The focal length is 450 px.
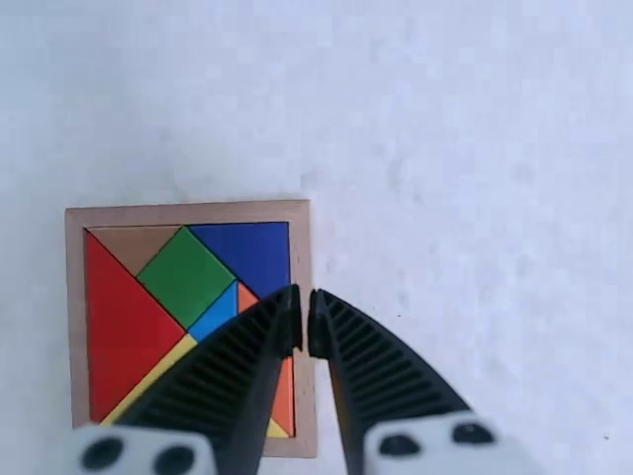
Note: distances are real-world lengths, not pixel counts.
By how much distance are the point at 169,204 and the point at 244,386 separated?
0.15m

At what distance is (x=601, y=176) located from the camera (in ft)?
0.64

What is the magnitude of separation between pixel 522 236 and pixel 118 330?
19.6cm

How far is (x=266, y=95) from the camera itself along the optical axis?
212mm

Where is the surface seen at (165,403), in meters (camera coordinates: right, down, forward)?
(-0.028, 0.034, 0.088)

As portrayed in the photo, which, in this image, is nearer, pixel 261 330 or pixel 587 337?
pixel 261 330

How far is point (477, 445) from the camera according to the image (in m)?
0.08

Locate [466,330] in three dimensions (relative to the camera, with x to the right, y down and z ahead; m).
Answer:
(0.070, 0.045, 0.203)

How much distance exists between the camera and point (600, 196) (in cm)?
19.4

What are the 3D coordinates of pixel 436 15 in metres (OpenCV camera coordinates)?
(0.056, -0.096, 0.201)

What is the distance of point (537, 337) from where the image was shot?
0.20m

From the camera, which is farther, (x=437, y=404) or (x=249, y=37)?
(x=249, y=37)

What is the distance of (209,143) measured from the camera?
21.9cm

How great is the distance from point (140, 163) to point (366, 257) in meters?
0.12

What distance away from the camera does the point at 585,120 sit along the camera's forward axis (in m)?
0.19

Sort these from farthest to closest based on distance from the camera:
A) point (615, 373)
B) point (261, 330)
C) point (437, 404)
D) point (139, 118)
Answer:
point (139, 118), point (615, 373), point (261, 330), point (437, 404)

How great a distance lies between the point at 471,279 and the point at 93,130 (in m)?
0.20

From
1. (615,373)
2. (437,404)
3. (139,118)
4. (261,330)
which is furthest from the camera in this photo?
(139,118)

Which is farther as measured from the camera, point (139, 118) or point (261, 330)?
point (139, 118)

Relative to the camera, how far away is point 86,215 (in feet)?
0.74

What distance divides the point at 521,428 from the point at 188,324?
16.0 cm

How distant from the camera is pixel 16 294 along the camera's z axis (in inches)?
9.32

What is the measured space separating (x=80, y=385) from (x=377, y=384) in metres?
0.19
